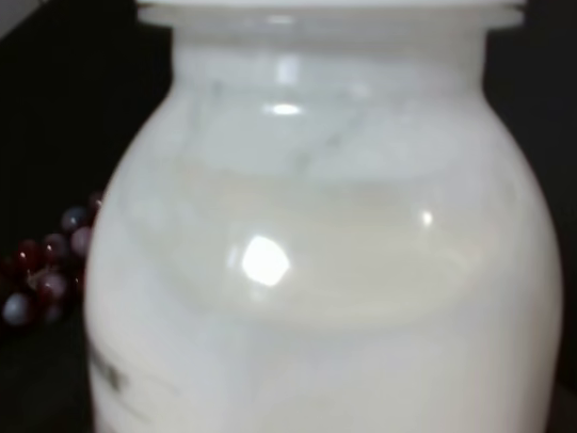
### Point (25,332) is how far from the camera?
~38 centimeters

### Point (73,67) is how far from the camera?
~51 centimeters

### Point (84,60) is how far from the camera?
~51 centimeters

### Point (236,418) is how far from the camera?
~8 centimeters

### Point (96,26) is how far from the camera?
~53 centimeters

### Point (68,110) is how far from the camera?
~48 centimeters

